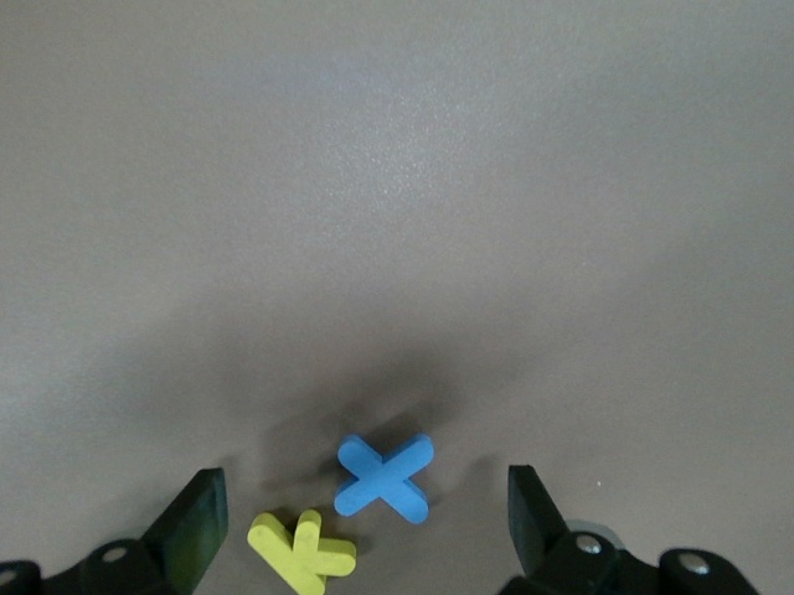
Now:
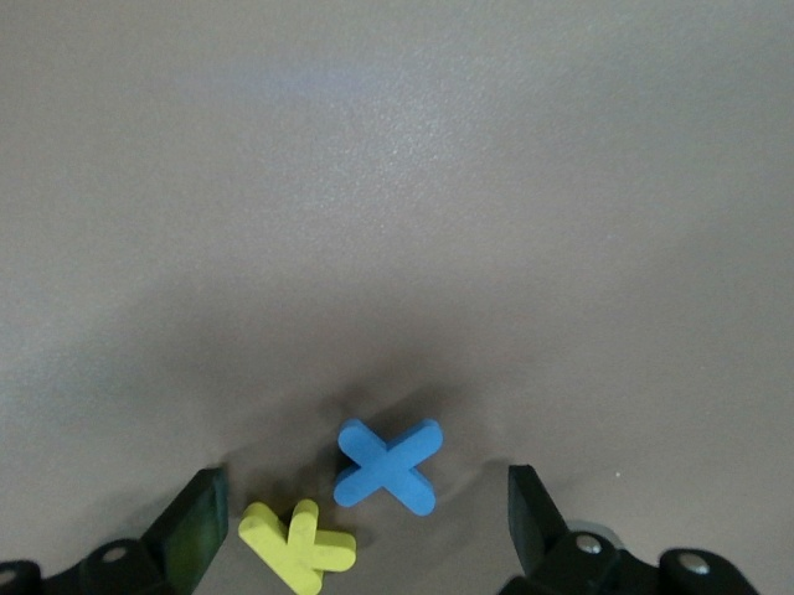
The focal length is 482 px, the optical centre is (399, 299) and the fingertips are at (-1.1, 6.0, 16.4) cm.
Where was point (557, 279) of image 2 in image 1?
[554, 288]
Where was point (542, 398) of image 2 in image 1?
[539, 403]
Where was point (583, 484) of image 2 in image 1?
[580, 484]
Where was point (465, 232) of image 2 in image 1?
[466, 241]
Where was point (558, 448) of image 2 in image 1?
[554, 450]
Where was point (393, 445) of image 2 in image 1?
[388, 458]
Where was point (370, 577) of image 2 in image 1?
[369, 581]
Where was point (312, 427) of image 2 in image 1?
[314, 441]
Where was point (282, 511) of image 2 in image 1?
[288, 520]
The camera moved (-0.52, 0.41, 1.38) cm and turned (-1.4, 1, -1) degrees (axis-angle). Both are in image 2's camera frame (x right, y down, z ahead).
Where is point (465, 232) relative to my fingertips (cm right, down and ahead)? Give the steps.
Same point in image 1: (466, 241)
Lens distortion: small
Without the rotation = (466, 241) rotated by (1.4, -1, 1) degrees = (459, 230)
Parallax in x = 459 - 465 = -6 px, too small to triangulate
Estimated depth ≈ 14.5 cm
Right of the camera = (x - centre x) * depth / focal length = (465 - 399) * 14.5 / 482 = 2.0 cm
Down from the camera = (y - centre y) * depth / focal length = (232 - 299) * 14.5 / 482 = -2.0 cm
Offset = (right, down, depth) - fingertips = (2.0, -2.0, 14.5) - (-1.1, 6.0, 16.4) = (3.1, -8.0, -1.9) cm
If I closed now, would that point be between the fingertips? no
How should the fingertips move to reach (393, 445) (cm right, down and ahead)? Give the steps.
Same point in image 1: (388, 458)
Lens distortion: small
Without the rotation = (388, 458) rotated by (1.4, -1, 1) degrees = (377, 445)
Parallax in x = 377 - 393 = -16 px
Pixels from centre = 377 - 399 = -22 px
Depth = (focal length * move right - pixels from centre * move ahead) / parallax = (482 * (-0.52) - (-22) * 1.38) / (-16) = (-250.64 - (-30.36)) / (-16) = -220.28 / (-16) = 13.8 cm
Right of the camera = (x - centre x) * depth / focal length = (393 - 399) * 13.8 / 482 = -0.2 cm
Down from the camera = (y - centre y) * depth / focal length = (445 - 299) * 13.8 / 482 = 4.2 cm
Offset = (right, down, depth) - fingertips = (-0.2, 4.2, 13.8) - (-1.1, 6.0, 16.4) = (0.9, -1.8, -2.6) cm
If I closed now, would that point be between the fingertips? no
